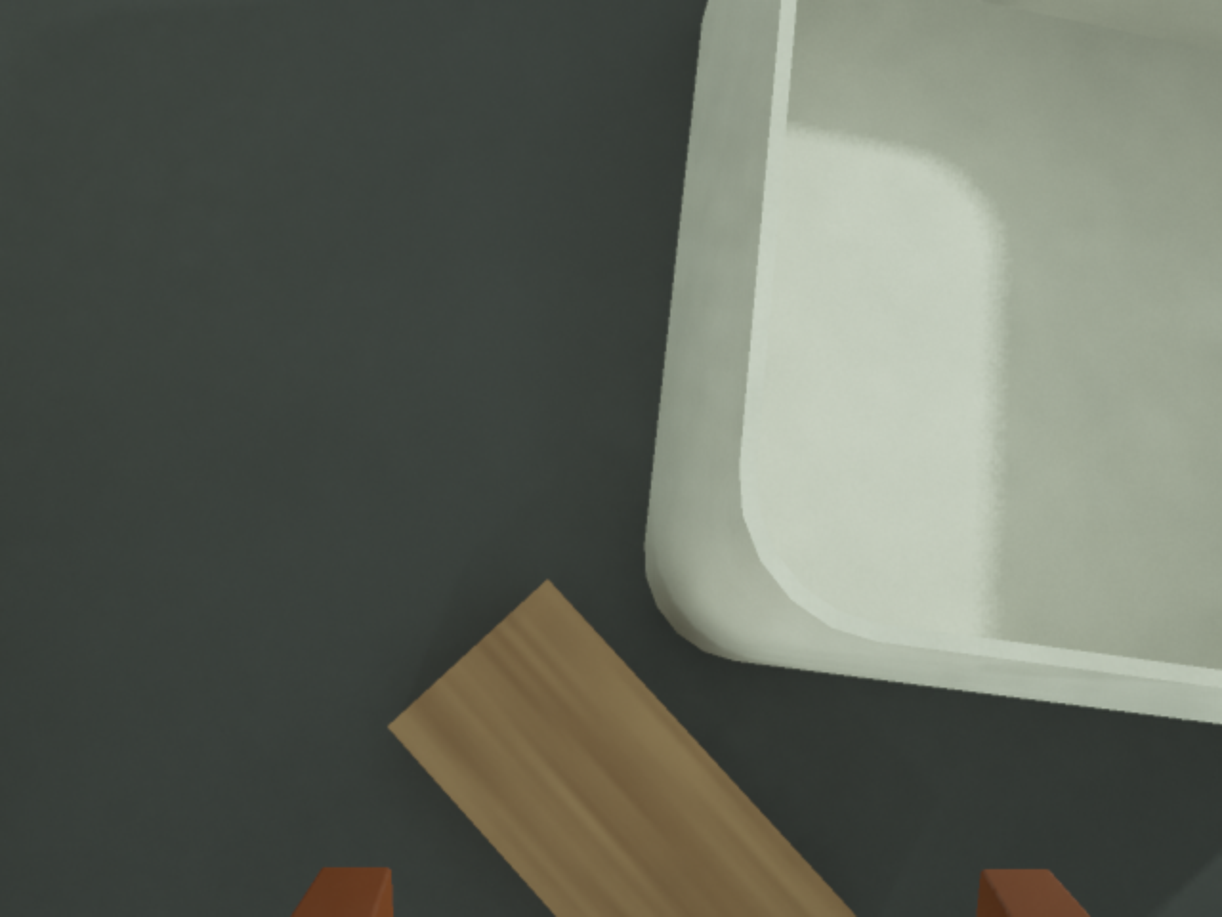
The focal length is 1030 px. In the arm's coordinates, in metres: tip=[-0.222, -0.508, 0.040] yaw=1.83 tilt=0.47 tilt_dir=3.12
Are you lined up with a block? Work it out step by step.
Block: pixel (598, 782)
Where the gripper would land: (623, 850)
Gap right in the image ≈ -0.004 m
Gap up in the image ≈ 0.010 m
Image right, in the arm's axes = (cos(yaw), sin(yaw)) = (cos(1.83), sin(1.83)) = (-0.256, 0.967)
Image up, in the arm's axes = (-sin(yaw), cos(yaw)) = (-0.967, -0.256)
Move = gap right × image right + gap up × image up = -0.004 × (-0.256, 0.967) + 0.010 × (-0.967, -0.256) = (-0.009, -0.006) m
New position = tip + move = (-0.222, -0.508) + (-0.009, -0.006) = (-0.231, -0.514) m
Distance to move = √((-0.009)² + (-0.006)²) = 0.011 m
Lined up (within 0.02 m)? 0.011 < 0.02, so yes
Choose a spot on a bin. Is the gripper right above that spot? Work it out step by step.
Bin: pixel (951, 348)
Where the gripper would land: (623, 850)
Gap right in the image ≈ 0.078 m
Gap up in the image ≈ 0.099 m
Image right, in the arm's axes = (cos(yaw), sin(yaw)) = (cos(1.83), sin(1.83)) = (-0.256, 0.967)
Image up, in the arm's axes = (-sin(yaw), cos(yaw)) = (-0.967, -0.256)
Move = gap right × image right + gap up × image up = 0.078 × (-0.256, 0.967) + 0.099 × (-0.967, -0.256) = (-0.116, 0.050) m
New position = tip + move = (-0.222, -0.508) + (-0.116, 0.050) = (-0.338, -0.458) m
Distance to move = √((-0.116)² + 0.050²) = 0.126 m
Lined up (within 0.02 m)? 0.126 ≥ 0.02, so no
